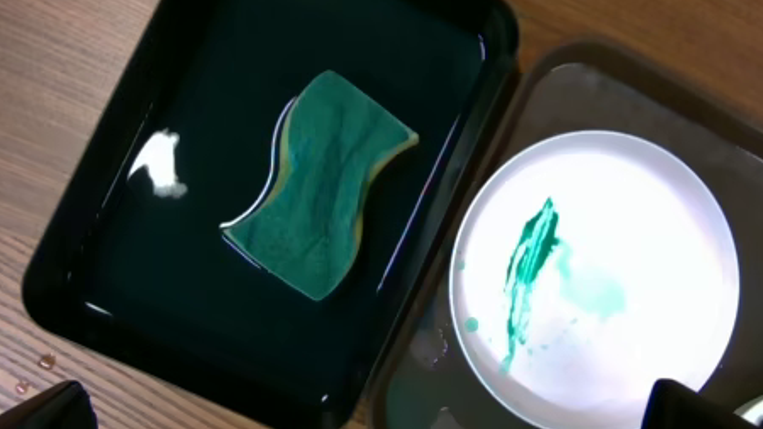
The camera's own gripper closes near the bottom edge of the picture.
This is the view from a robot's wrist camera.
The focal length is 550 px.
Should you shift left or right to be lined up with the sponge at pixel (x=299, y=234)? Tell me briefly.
Left, as far as I can tell.
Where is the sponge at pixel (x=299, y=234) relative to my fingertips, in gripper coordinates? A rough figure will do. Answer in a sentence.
Move 38 millimeters to the left, 70 millimeters down and 196 millimeters forward.
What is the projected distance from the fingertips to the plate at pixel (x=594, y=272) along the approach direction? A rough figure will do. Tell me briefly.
About 227 millimeters along the axis.
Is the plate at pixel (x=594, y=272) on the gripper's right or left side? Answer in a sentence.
The answer is right.
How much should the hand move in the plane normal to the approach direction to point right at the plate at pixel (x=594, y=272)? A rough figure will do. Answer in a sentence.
In gripper coordinates, pointing the fingers straight at the plate at pixel (x=594, y=272) calls for a shift of 143 millimeters to the right and 113 millimeters down.
